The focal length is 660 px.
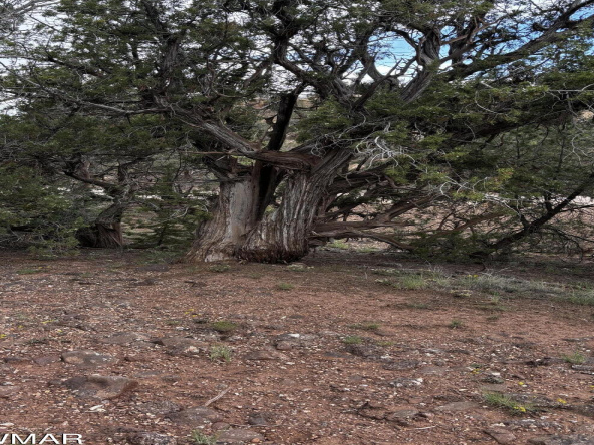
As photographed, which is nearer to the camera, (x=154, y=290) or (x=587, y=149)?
(x=154, y=290)

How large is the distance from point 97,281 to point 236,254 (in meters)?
2.39

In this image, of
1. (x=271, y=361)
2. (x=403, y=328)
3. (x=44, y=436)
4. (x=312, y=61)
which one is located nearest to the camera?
(x=44, y=436)

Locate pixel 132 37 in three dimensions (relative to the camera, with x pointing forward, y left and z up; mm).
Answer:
(9510, 2350, 2654)

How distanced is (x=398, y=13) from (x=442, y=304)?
3690 mm

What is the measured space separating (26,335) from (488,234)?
25.7 ft

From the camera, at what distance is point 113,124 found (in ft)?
35.0

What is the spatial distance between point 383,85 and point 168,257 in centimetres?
453

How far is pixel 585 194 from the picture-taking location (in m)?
10.2

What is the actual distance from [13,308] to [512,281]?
19.2 feet

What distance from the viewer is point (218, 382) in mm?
4425

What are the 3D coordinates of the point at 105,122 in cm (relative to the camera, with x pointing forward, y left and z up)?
(1066, 306, 160)

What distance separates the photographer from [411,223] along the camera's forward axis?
10732 mm

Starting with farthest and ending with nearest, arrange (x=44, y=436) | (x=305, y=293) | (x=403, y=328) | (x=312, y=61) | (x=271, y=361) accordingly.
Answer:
(x=312, y=61), (x=305, y=293), (x=403, y=328), (x=271, y=361), (x=44, y=436)

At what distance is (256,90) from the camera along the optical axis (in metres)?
10.1

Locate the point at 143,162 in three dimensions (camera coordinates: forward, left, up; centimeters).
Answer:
(1147, 264, 103)

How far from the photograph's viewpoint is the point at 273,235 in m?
10.1

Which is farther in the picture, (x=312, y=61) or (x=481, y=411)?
(x=312, y=61)

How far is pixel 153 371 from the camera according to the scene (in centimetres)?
461

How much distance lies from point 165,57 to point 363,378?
6594 mm

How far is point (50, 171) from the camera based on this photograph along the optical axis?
11389 millimetres

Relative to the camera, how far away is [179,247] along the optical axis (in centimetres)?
1245

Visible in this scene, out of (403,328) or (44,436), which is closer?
(44,436)
